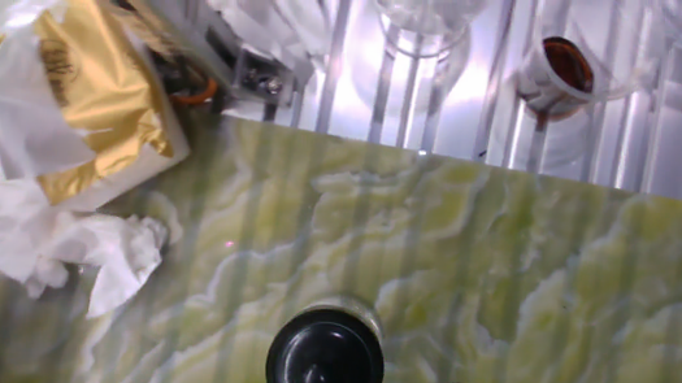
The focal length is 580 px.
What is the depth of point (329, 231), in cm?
42.6
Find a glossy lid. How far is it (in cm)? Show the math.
Pixel: (324, 361)
Edge pixels: (277, 337), (382, 379)
Size in the image = √((382 - 277)² + (379 - 337)²) = 113 px
Physical size ≈ 6.0 cm
Distance = focal length · physical size / size in the image = 580 · 6.0 / 113 = 30.8 cm
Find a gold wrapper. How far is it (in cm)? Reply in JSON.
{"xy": [77, 90], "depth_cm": 35.8}
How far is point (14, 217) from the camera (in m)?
0.40
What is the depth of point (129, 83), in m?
0.36
